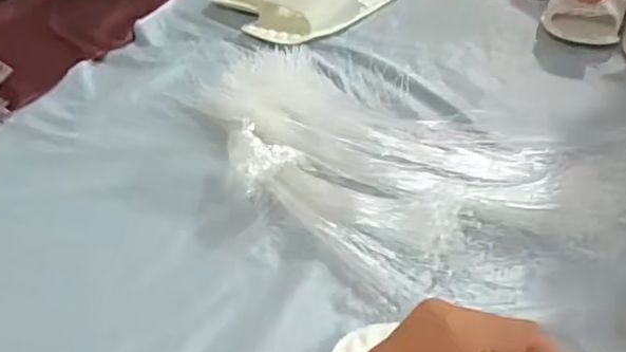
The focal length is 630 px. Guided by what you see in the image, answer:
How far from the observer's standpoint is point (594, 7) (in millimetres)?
804

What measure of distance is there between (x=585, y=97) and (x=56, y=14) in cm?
69.8

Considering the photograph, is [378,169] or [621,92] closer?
[378,169]

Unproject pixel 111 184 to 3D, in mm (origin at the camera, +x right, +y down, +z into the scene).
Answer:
(-189, 8, 582)

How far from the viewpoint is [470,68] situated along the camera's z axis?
0.75 metres

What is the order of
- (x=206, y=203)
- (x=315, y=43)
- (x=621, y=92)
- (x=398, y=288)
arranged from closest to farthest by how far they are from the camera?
(x=398, y=288) < (x=206, y=203) < (x=621, y=92) < (x=315, y=43)

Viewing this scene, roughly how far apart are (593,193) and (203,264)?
33.8 centimetres

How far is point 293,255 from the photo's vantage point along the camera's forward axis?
0.52m

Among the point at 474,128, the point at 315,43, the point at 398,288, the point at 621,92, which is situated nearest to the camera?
the point at 398,288

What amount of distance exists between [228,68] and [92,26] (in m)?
0.26

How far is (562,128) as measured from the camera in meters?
0.65

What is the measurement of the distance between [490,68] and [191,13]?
416 mm

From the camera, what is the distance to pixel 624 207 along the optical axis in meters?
0.55

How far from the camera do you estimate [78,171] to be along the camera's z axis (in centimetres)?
59.2

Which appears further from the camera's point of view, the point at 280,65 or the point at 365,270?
the point at 280,65

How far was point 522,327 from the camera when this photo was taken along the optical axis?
336mm

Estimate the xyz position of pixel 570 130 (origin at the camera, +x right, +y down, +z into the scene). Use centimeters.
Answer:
(25.8, -4.6, 63.9)

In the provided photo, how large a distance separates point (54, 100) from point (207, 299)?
1.177ft

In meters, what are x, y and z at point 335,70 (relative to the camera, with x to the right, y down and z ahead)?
(0.026, -0.124, 0.739)

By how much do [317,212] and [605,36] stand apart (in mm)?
484

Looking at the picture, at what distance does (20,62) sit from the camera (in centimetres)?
77.3

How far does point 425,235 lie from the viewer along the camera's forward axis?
1.663 feet

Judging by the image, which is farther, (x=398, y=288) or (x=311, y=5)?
(x=311, y=5)
